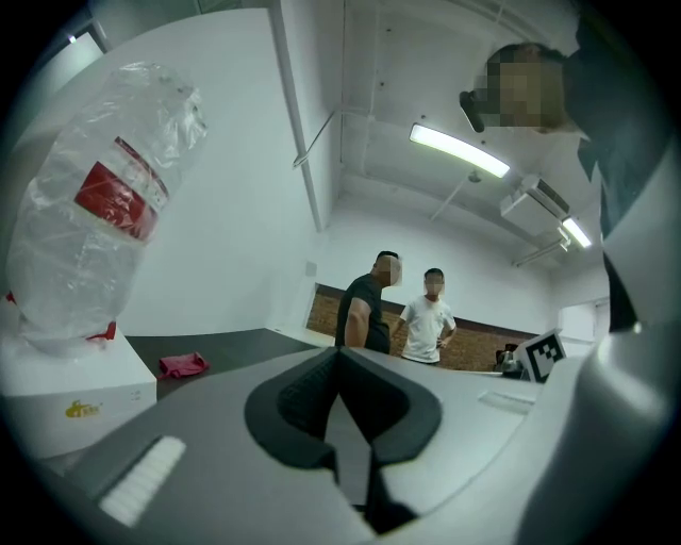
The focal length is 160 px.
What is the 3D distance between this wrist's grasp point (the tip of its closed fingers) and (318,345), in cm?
130.2

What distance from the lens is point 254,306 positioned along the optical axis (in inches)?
41.52

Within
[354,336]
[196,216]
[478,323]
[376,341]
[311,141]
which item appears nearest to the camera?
[196,216]

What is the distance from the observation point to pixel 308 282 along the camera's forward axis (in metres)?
2.085

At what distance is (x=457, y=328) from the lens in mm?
2016

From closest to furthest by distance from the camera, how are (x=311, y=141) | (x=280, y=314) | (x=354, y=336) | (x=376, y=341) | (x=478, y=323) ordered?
1. (x=354, y=336)
2. (x=376, y=341)
3. (x=311, y=141)
4. (x=280, y=314)
5. (x=478, y=323)

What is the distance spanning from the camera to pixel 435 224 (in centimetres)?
234.8

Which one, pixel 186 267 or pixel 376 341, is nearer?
pixel 186 267

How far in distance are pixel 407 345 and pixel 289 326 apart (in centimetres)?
123.5

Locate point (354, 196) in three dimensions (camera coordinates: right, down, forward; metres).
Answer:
(0.310, -1.221, 2.493)

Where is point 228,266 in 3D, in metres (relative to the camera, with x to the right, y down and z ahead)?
(-0.545, -0.021, 0.729)

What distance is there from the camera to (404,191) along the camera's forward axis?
7.049 ft

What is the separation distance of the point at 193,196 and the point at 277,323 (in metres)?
1.330

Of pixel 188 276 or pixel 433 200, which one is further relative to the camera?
pixel 433 200

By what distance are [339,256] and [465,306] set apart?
2.037 metres

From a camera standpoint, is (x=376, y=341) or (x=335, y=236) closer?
(x=376, y=341)

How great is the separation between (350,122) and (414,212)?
164.0 centimetres

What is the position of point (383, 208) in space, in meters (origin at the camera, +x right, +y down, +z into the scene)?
(0.762, -1.004, 2.426)

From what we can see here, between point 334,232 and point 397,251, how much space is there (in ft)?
3.122

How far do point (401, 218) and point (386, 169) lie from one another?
778 millimetres

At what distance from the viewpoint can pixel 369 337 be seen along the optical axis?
818 millimetres

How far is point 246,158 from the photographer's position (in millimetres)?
609

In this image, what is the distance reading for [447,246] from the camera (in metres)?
2.246

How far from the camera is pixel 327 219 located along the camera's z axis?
7.368ft

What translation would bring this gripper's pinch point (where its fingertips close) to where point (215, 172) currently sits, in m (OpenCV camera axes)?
(-0.476, -0.434, 0.372)

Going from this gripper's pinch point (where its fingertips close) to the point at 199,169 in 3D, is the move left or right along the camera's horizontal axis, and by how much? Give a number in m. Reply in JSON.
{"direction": "left", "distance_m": 0.488}

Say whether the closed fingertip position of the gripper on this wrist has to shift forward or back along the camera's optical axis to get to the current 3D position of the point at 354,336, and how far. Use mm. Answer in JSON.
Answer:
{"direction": "forward", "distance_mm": 577}
